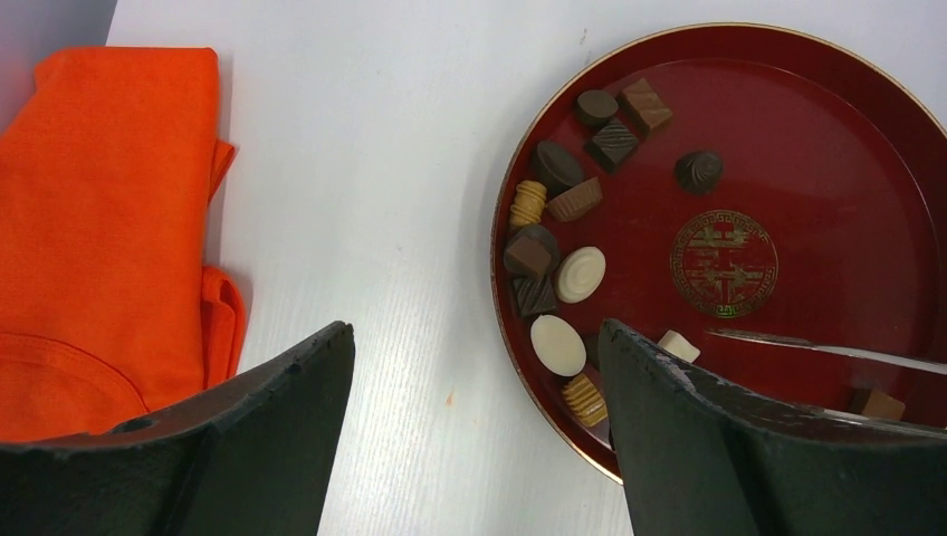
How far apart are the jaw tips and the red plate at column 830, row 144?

30.6 centimetres.

